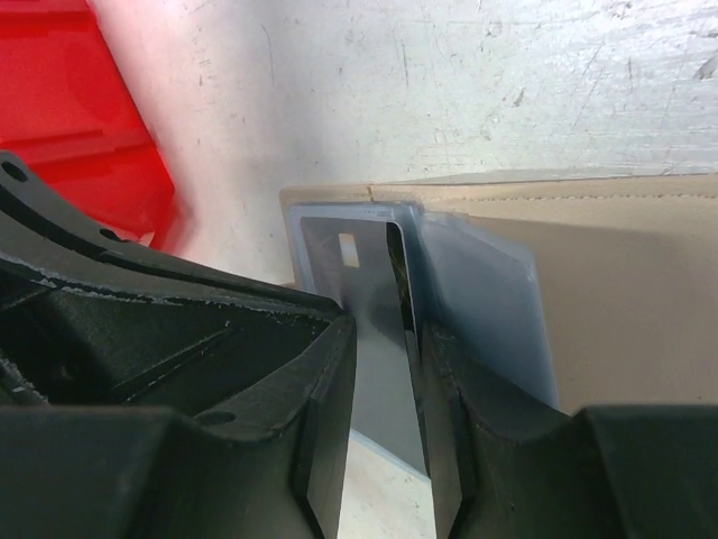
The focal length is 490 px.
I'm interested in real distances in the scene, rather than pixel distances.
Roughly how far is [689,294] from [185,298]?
128 mm

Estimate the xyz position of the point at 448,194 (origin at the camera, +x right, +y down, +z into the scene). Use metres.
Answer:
(0.024, -0.020, 0.130)

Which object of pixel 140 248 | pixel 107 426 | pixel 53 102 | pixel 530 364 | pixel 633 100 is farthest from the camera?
pixel 53 102

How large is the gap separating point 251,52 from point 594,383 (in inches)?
6.36

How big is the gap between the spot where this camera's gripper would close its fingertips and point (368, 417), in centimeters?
5.5

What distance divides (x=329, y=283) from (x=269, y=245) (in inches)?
2.34

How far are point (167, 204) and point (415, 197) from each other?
0.221 metres

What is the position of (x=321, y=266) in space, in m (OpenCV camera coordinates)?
(-0.013, -0.001, 0.179)

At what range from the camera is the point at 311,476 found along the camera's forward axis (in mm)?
71

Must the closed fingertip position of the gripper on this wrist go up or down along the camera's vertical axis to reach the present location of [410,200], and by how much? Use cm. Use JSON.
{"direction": "up", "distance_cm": 3.8}

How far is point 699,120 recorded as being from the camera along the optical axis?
0.079 metres

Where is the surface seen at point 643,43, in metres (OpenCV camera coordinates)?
(0.050, -0.040, 0.082)

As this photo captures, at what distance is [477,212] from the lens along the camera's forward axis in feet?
0.406

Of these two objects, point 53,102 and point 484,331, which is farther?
point 53,102

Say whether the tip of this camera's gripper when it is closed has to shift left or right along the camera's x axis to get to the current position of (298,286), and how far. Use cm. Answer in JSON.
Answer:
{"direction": "left", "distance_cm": 3.3}

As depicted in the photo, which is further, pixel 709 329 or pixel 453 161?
pixel 453 161

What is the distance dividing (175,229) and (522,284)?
26.8cm

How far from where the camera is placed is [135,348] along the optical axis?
0.149 meters

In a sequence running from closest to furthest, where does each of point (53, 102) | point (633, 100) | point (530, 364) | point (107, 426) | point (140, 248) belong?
point (107, 426)
point (633, 100)
point (530, 364)
point (140, 248)
point (53, 102)

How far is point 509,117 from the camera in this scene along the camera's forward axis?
0.108 m

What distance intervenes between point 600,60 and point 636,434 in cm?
8.2

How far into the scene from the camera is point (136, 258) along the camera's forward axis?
15.7 cm

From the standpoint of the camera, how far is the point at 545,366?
12.0cm

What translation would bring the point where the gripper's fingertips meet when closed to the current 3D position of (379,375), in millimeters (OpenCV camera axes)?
(-1, 19, 21)

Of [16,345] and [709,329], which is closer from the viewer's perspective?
[709,329]

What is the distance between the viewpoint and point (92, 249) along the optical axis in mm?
155

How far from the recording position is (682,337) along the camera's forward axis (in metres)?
0.092
